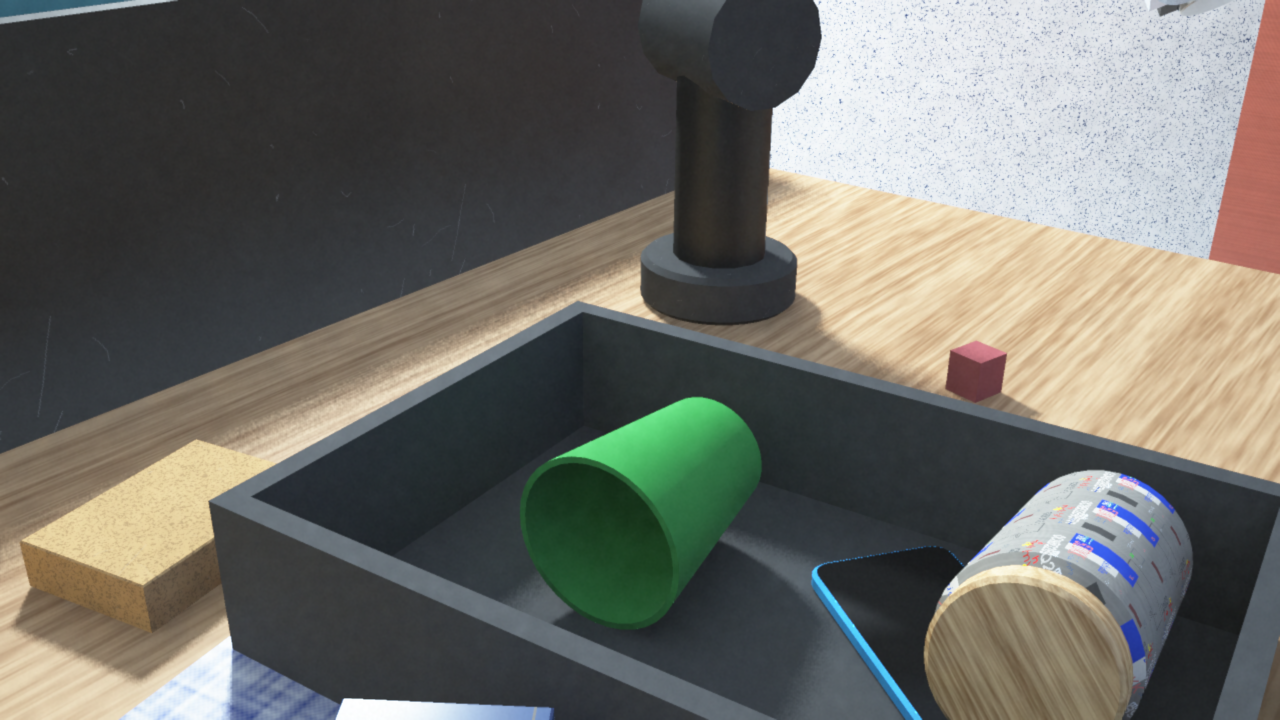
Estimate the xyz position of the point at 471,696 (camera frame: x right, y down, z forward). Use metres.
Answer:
(-0.062, 0.123, 0.447)

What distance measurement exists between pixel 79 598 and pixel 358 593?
175mm

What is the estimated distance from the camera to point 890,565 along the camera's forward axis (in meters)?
0.572

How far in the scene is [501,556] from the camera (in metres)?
0.590

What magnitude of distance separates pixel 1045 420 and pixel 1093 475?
0.215 meters

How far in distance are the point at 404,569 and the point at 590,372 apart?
10.11 inches

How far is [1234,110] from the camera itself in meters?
2.882

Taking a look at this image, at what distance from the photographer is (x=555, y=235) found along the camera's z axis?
1162mm

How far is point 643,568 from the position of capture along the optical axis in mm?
568

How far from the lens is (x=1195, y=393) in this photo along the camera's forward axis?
0.766 m

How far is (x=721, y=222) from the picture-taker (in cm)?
84.5

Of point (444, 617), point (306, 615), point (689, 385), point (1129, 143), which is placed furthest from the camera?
point (1129, 143)

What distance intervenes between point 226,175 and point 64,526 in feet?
1.158

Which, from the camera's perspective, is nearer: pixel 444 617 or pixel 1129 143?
pixel 444 617

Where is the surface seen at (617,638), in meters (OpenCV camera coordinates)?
(-0.010, 0.122, 0.533)

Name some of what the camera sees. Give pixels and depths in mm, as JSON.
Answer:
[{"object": "jar", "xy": [1062, 606], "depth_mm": 400}, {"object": "cup", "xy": [616, 529], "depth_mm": 582}]

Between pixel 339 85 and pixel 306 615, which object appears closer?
pixel 306 615

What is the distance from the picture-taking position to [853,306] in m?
0.890
